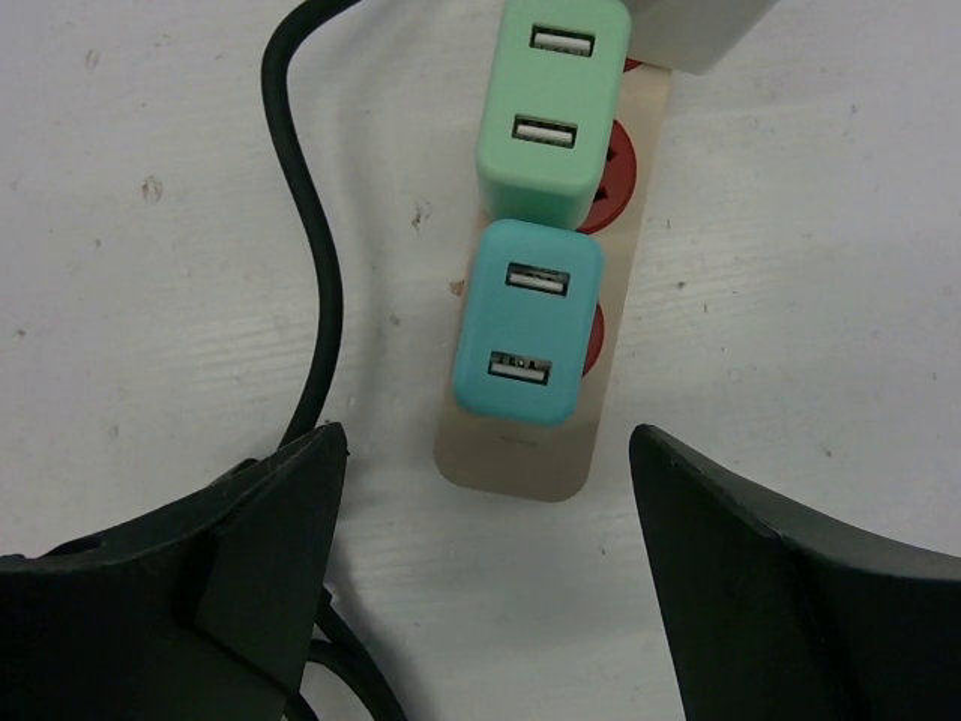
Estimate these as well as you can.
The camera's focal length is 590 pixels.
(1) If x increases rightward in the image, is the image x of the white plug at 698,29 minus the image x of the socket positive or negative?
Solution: positive
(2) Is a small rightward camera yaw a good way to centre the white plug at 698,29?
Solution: yes
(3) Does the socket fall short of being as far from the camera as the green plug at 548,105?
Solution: no
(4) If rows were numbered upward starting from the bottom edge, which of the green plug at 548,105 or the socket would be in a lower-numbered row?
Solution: the socket
